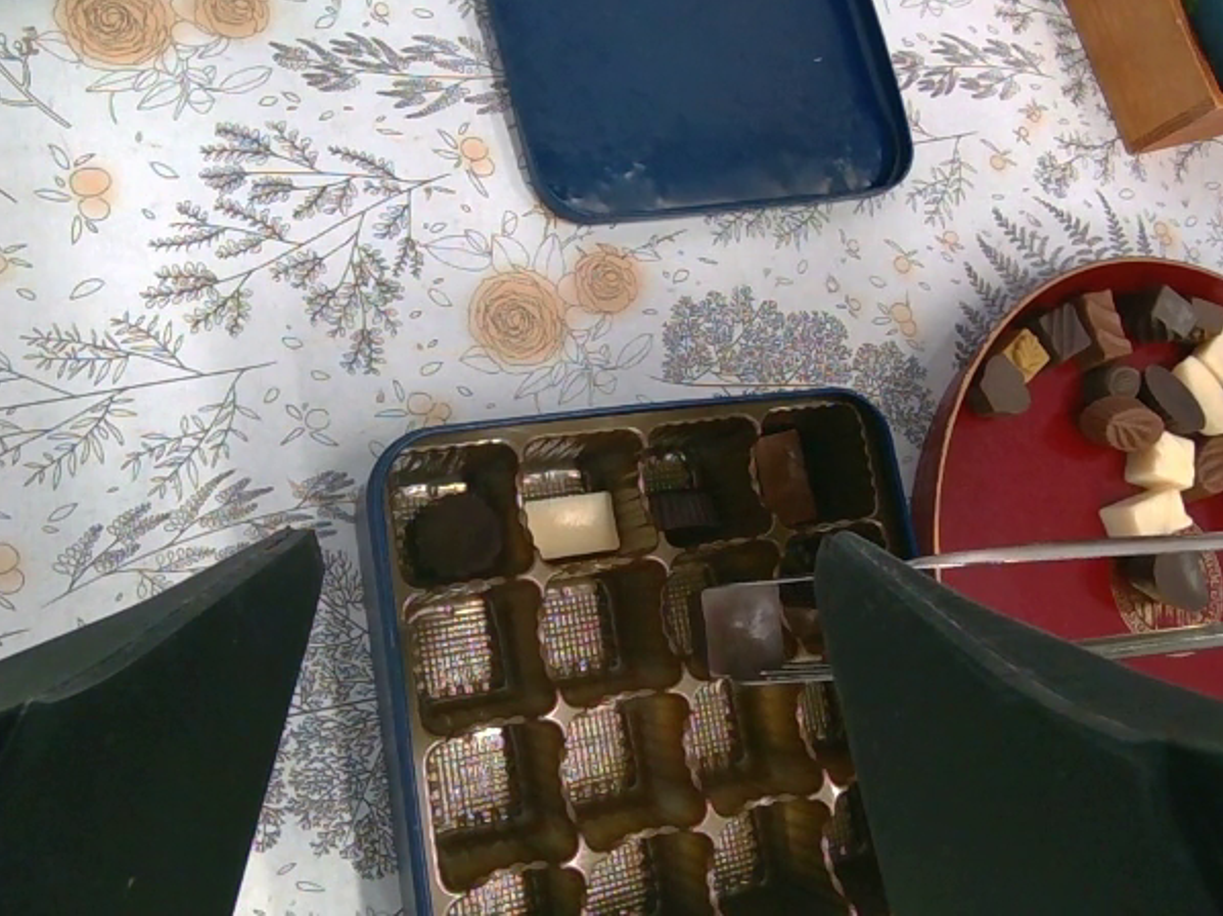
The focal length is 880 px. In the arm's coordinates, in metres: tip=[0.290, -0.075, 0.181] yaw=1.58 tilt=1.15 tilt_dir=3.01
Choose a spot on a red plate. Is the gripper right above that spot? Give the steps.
Red plate: pixel (1013, 481)
Going straight down, the gripper lands at: (445, 597)
Gap right in the image ≈ 0.259 m
Gap up in the image ≈ 0.060 m
Image right, in the arm's axes = (cos(yaw), sin(yaw)) = (cos(1.58), sin(1.58)) = (-0.009, 1.000)
Image up, in the arm's axes = (-sin(yaw), cos(yaw)) = (-1.000, -0.009)
Move = gap right × image right + gap up × image up = 0.259 × (-0.009, 1.000) + 0.060 × (-1.000, -0.009) = (-0.062, 0.258) m
Goal = tip + move = (0.290, -0.075) + (-0.062, 0.258) = (0.228, 0.183) m
Distance to move = √((-0.062)² + 0.258²) = 0.265 m
Lined up (within 0.02 m)? 0.265 ≥ 0.02, so no
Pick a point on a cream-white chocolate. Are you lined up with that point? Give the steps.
Cream-white chocolate: pixel (1193, 375)
Going straight down, the gripper lands at: (445, 597)
Gap right in the image ≈ 0.358 m
Gap up in the image ≈ 0.115 m
Image right, in the arm's axes = (cos(yaw), sin(yaw)) = (cos(1.58), sin(1.58)) = (-0.009, 1.000)
Image up, in the arm's axes = (-sin(yaw), cos(yaw)) = (-1.000, -0.009)
Move = gap right × image right + gap up × image up = 0.358 × (-0.009, 1.000) + 0.115 × (-1.000, -0.009) = (-0.118, 0.357) m
Goal = tip + move = (0.290, -0.075) + (-0.118, 0.357) = (0.172, 0.282) m
Distance to move = √((-0.118)² + 0.357²) = 0.376 m
Lined up (within 0.02 m)? 0.376 ≥ 0.02, so no
